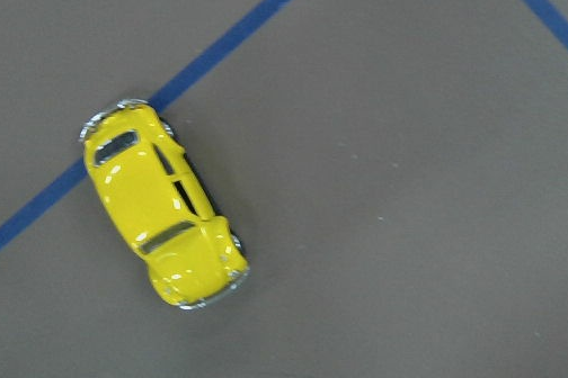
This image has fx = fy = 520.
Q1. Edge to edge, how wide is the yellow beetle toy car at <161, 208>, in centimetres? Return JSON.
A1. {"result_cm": 4}

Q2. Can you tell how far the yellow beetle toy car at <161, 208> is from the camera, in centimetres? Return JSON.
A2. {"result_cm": 24}

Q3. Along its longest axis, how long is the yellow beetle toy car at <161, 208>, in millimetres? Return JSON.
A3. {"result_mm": 110}

